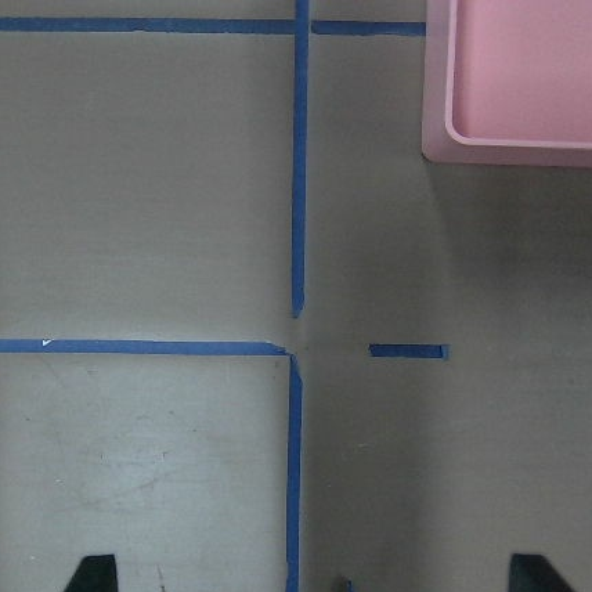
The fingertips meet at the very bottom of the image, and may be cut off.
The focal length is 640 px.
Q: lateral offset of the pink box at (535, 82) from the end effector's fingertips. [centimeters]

18.2 centimeters to the right

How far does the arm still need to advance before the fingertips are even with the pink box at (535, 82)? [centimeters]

roughly 33.9 centimeters

